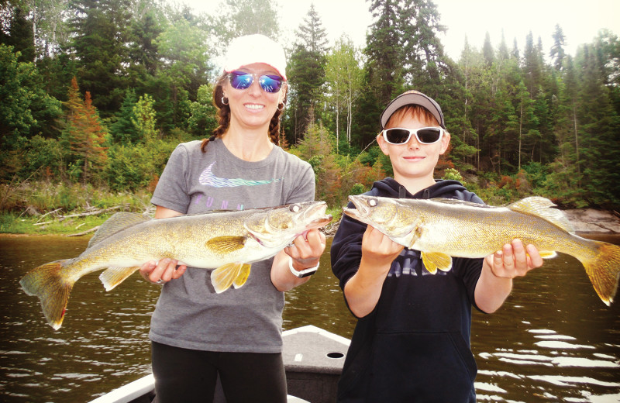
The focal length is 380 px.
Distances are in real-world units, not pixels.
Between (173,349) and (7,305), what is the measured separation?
12.0 metres

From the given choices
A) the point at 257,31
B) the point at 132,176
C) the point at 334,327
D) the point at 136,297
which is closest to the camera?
the point at 334,327

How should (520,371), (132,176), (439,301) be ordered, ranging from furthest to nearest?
(132,176)
(520,371)
(439,301)

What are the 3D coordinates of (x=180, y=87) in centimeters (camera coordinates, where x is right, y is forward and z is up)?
(-1585, 4681, 1386)

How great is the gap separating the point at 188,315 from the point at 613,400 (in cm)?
860

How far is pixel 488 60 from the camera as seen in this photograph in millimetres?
65688

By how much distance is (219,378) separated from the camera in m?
2.66

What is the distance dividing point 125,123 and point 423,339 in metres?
44.6

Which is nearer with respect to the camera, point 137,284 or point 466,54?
point 137,284

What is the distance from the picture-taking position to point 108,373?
7.54 metres

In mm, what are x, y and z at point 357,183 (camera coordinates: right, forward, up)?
(4214, 33906, 1610)

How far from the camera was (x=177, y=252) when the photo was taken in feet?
8.62

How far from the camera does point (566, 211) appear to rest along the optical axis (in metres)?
34.0

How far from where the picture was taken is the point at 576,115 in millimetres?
42688

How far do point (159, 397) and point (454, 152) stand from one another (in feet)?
144

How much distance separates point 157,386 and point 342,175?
3356 cm

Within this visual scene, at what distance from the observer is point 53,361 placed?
8023mm

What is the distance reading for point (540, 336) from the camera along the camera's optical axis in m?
9.91

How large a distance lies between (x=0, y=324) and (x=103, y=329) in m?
2.77

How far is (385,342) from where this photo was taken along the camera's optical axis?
8.36 feet

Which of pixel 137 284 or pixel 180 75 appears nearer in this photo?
pixel 137 284

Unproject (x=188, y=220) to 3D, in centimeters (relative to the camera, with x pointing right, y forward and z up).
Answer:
(-83, 262, -13)

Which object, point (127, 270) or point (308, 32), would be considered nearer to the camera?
point (127, 270)
